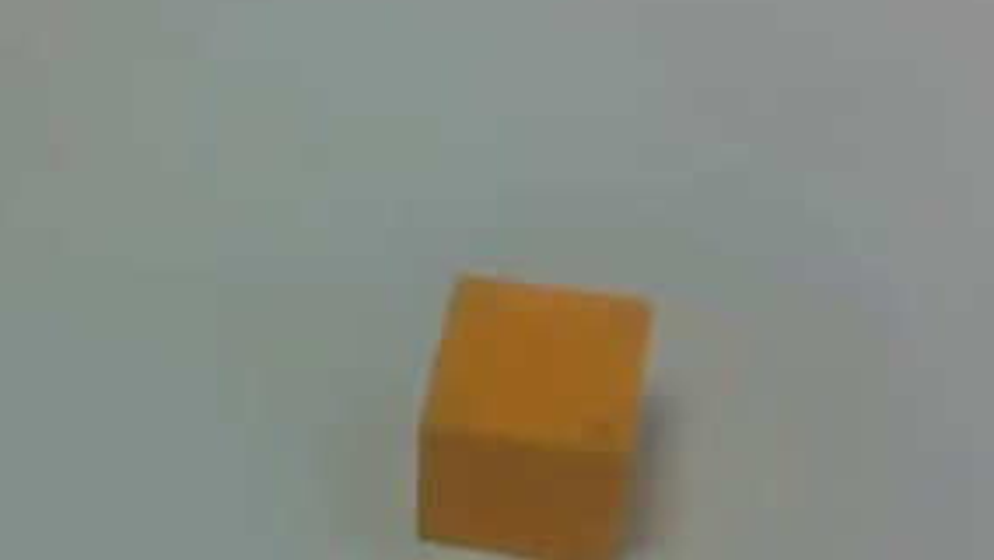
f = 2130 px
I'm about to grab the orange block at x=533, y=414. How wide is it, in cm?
4.2
